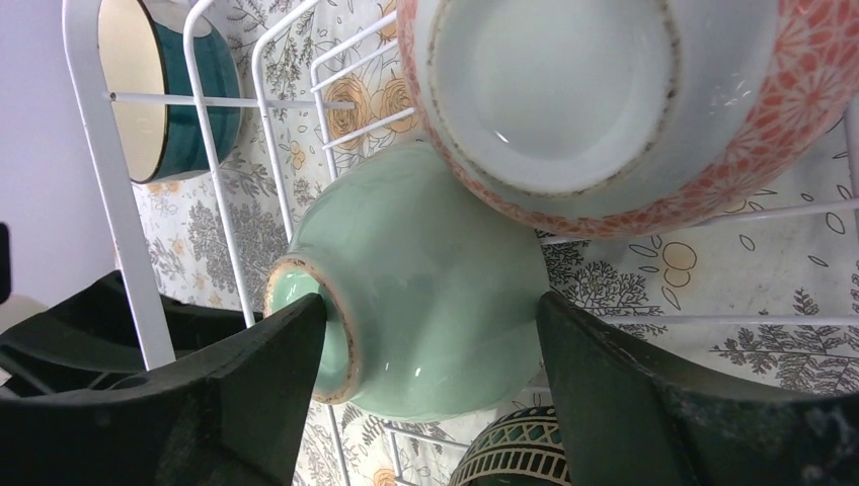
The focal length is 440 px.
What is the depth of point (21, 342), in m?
0.184
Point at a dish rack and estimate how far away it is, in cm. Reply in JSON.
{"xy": [93, 95], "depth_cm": 14.5}
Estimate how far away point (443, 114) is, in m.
0.096
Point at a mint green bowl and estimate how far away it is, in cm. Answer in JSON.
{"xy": [421, 265], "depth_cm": 12.7}
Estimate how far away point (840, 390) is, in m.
0.133
